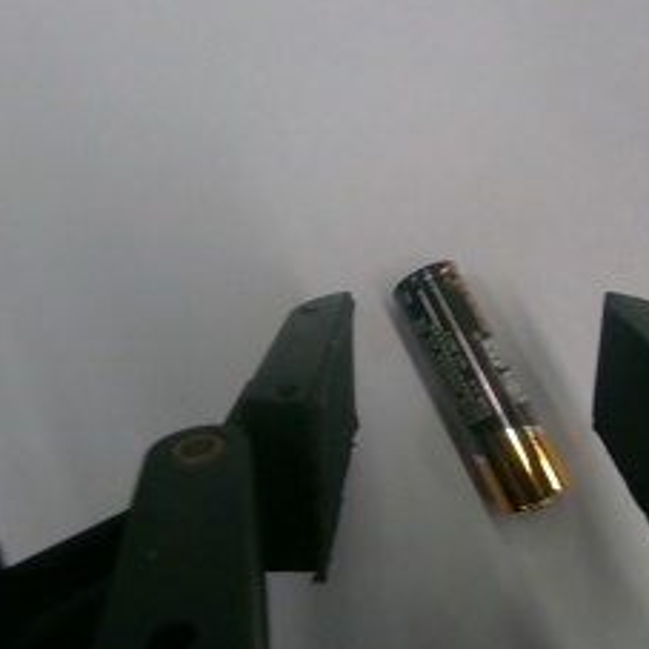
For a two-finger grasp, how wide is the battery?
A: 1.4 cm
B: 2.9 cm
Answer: A
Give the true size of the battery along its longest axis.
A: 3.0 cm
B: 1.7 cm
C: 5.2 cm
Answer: C
